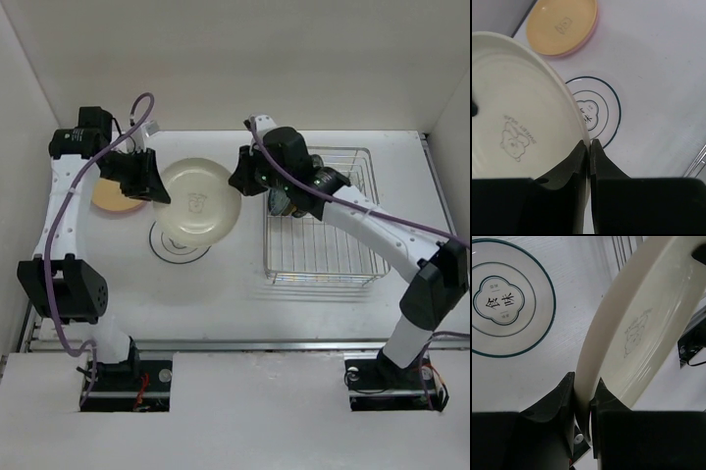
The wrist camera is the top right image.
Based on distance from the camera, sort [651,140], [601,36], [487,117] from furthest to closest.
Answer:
[601,36], [651,140], [487,117]

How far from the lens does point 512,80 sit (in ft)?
0.588

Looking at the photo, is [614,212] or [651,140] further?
[651,140]

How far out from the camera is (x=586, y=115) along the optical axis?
42.6 centimetres

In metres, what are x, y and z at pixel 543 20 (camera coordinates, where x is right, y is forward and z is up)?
(-0.120, 0.507, 0.252)

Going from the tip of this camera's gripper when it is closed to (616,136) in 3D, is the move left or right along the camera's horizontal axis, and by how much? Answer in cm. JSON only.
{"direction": "right", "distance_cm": 5.6}

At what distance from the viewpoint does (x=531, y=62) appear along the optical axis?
0.160 metres

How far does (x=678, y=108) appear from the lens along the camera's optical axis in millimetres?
362

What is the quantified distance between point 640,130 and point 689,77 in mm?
140

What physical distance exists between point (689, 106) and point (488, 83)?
0.331 metres

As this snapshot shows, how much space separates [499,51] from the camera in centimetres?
16.7

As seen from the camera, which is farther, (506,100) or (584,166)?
(506,100)

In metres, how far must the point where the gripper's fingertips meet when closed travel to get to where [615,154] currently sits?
0.253

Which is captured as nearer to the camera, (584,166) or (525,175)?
(584,166)

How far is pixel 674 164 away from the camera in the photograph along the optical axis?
0.346 meters

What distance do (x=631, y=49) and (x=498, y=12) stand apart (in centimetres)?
43.9

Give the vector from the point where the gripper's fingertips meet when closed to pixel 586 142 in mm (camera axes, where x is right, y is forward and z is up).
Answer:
(-2, -13, 2)

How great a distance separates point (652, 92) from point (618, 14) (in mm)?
212

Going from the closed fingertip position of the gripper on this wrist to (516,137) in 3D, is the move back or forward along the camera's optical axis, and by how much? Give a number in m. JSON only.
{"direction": "forward", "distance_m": 0.048}

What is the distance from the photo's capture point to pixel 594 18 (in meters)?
0.441

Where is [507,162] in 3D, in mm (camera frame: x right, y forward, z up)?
(-87, 209, -49)

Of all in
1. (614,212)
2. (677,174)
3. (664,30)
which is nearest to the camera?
(614,212)

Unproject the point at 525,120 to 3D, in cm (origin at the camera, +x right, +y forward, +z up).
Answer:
(-6.1, 18.7, -0.3)

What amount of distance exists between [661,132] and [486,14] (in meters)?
0.584

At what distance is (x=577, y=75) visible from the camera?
46.1 cm

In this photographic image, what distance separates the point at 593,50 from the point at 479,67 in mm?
317

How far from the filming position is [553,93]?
0.164 metres
